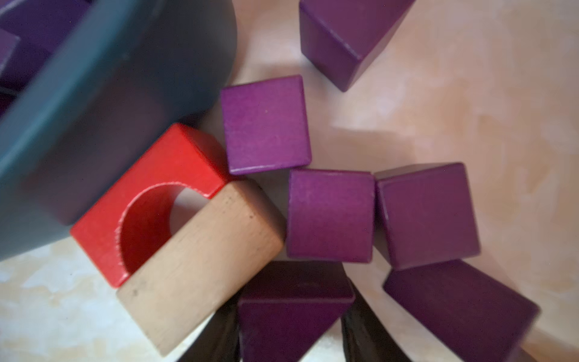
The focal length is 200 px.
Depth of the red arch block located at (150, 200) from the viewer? The red arch block located at (150, 200) sits about 0.082 m away.
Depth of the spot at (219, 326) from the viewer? The spot at (219, 326) sits about 0.068 m away.
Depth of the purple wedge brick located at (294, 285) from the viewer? The purple wedge brick located at (294, 285) sits about 0.080 m away.
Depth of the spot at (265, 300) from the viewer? The spot at (265, 300) sits about 0.072 m away.
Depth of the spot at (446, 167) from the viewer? The spot at (446, 167) sits about 0.068 m away.
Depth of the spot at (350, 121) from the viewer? The spot at (350, 121) sits about 0.097 m away.
